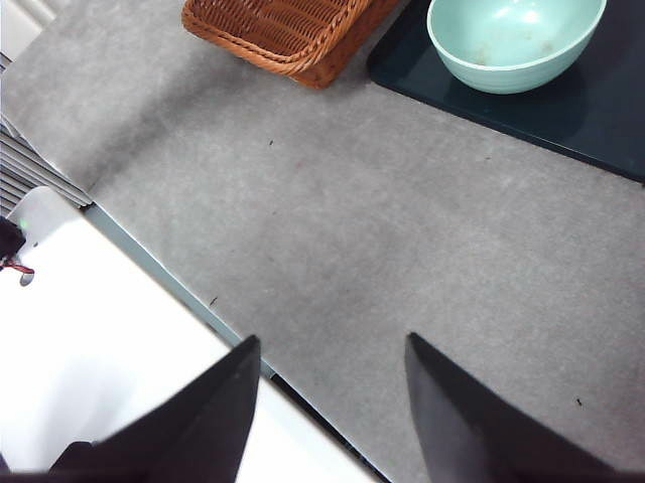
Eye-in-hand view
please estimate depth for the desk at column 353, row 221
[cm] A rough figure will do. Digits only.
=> 37
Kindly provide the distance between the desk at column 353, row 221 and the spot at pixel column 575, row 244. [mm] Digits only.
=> 159
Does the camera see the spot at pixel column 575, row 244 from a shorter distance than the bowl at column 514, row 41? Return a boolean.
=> true
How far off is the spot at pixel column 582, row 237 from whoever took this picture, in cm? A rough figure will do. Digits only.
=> 30
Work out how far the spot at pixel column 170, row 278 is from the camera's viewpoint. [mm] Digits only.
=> 414
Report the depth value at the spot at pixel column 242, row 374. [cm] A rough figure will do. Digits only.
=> 10
